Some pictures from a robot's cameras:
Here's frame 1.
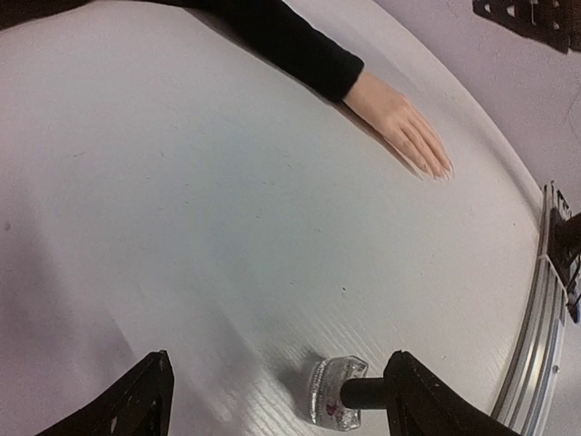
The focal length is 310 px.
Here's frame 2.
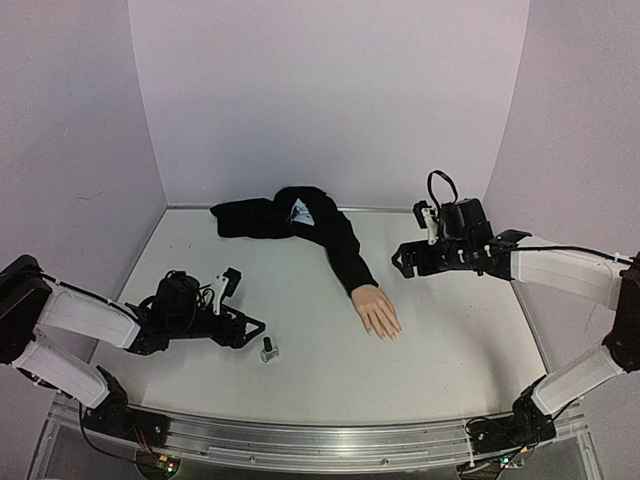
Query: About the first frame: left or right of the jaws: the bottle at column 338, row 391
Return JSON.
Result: {"result": "right"}
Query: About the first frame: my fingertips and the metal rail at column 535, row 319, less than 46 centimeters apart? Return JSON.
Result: {"result": true}
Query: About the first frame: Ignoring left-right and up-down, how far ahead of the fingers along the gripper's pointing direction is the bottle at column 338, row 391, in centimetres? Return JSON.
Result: {"result_cm": 2.3}
